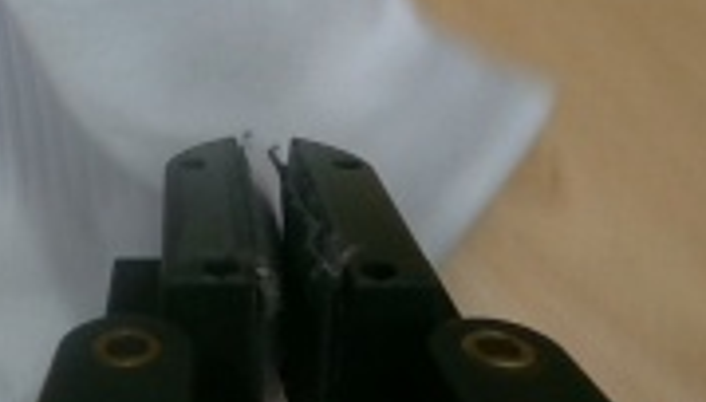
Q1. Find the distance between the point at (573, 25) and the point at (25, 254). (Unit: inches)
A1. 4.8 in

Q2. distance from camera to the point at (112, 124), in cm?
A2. 13.2 cm

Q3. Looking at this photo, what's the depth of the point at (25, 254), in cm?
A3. 12.3 cm

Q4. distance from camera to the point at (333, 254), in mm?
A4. 84 mm

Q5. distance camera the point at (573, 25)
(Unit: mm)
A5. 189 mm

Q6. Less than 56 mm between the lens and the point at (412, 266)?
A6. nope

